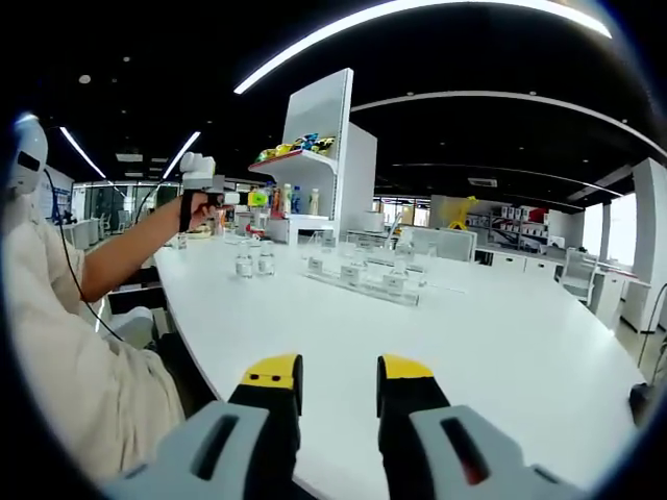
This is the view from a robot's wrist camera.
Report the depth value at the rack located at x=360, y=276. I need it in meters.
0.508
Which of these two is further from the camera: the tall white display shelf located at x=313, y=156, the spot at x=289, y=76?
spot at x=289, y=76
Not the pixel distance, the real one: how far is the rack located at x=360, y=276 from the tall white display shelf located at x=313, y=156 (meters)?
0.919
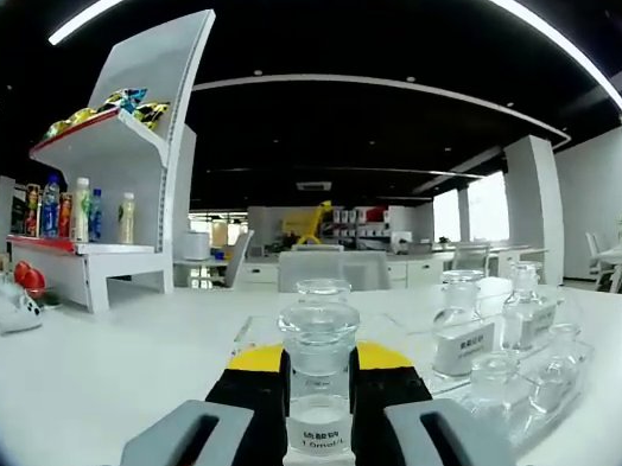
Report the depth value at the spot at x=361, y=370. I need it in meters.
0.080
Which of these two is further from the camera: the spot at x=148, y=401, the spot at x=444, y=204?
spot at x=444, y=204
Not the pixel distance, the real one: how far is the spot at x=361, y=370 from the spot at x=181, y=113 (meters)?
1.022
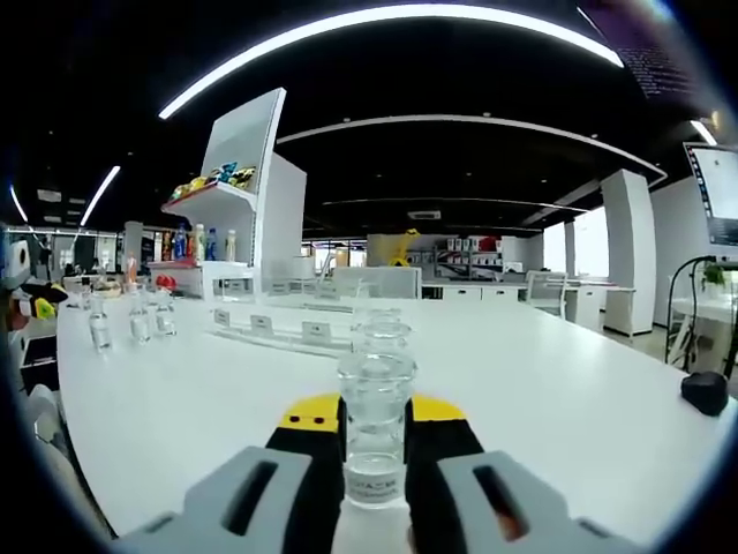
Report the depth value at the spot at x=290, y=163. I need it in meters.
3.350
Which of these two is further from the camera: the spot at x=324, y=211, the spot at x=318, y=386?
spot at x=324, y=211
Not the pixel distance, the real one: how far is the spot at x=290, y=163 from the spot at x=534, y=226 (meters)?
5.579
